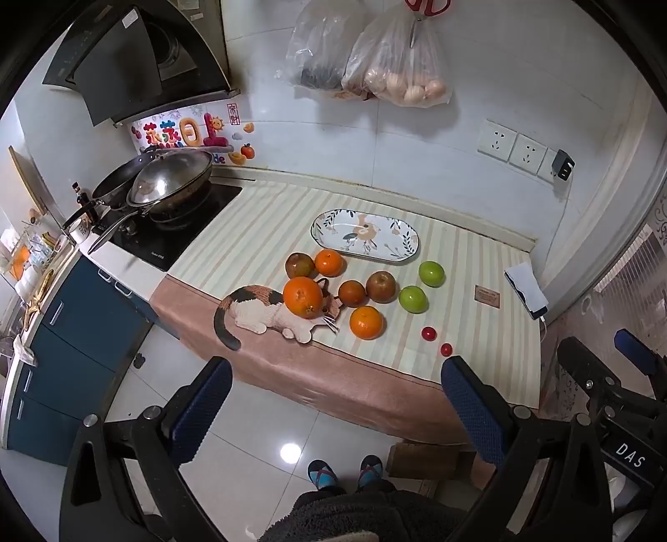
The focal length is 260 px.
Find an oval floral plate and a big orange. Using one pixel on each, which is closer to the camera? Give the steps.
Oval floral plate: at (353, 232), depth ≈ 67.1 cm
Big orange: at (302, 294), depth ≈ 48.2 cm
Compare the depths: 48.2 < 67.1
Closer: big orange
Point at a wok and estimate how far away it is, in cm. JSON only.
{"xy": [177, 174], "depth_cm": 61.3}
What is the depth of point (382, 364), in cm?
47.0
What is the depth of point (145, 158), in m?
0.849
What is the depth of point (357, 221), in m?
0.690
